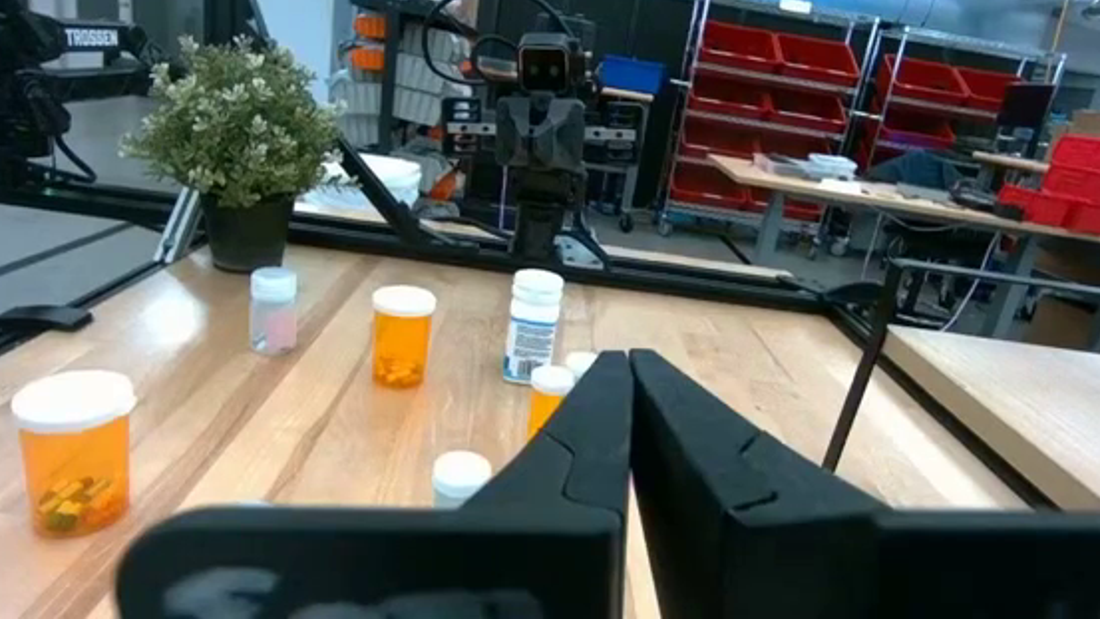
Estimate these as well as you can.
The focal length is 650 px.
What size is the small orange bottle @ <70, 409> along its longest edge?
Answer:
75 millimetres.
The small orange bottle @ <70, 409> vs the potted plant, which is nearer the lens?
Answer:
The small orange bottle.
